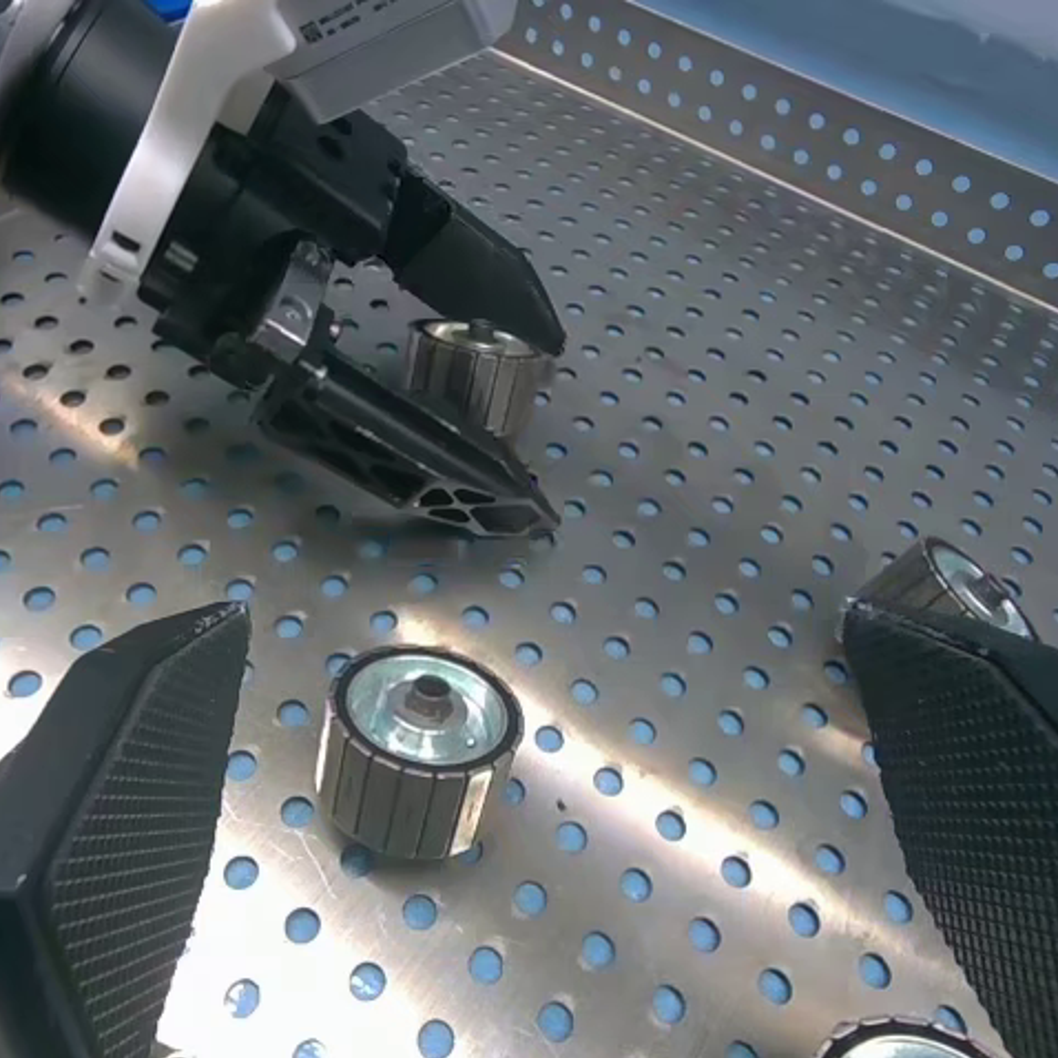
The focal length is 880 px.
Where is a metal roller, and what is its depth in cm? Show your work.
Pixel: (421, 735)
Opposite edges: (381, 853), (444, 652)
Apparent size = √((444 − 381)² + (853 − 652)²) = 211 px
Physical size ≈ 4.0 cm
Depth = focal length × physical size / apparent size = 880 × 4.0 / 211 = 16.7 cm
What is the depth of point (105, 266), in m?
0.175
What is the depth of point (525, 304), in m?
0.257
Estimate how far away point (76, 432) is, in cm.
23.5
